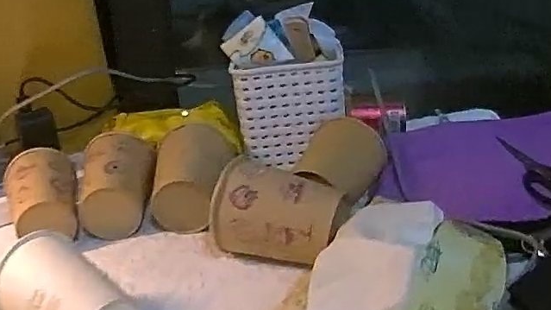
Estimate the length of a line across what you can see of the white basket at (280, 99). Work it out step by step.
True span ~ 9.6 cm
Edge pixels: (239, 120), (345, 107)
Span in the image = sqrt((345 - 239)**2 + (120 - 107)**2) = 107 px
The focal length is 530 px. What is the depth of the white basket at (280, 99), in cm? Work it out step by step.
Distance = focal length * true span / span in the image = 530 * 9.6 / 107 = 47.6 cm
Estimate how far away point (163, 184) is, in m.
0.42
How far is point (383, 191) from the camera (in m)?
0.42
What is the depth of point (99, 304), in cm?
28.6
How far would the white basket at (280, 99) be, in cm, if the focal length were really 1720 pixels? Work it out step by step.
Distance = focal length * true span / span in the image = 1720 * 9.6 / 107 = 154.3 cm
